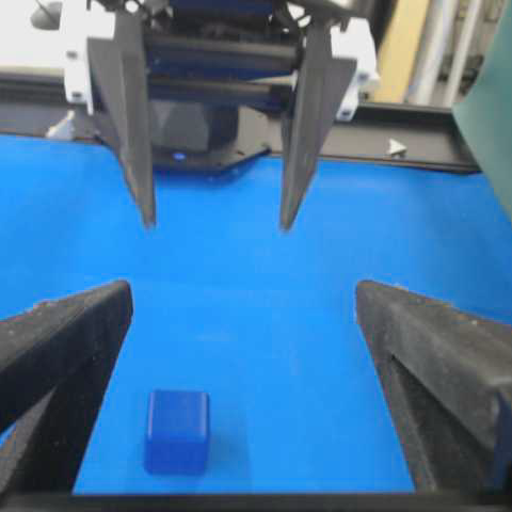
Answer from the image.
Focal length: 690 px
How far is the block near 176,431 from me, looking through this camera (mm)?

The block near 176,431 lies at roughly 420 mm from the camera.

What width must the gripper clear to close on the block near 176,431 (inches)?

The block near 176,431 measures 1.5 in across.

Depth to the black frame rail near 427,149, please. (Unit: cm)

Along the camera's viewing axis, the black frame rail near 427,149 is 88.1 cm out.

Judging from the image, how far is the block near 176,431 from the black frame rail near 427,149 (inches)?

Straight-line distance, the block near 176,431 to the black frame rail near 427,149: 23.2 in.

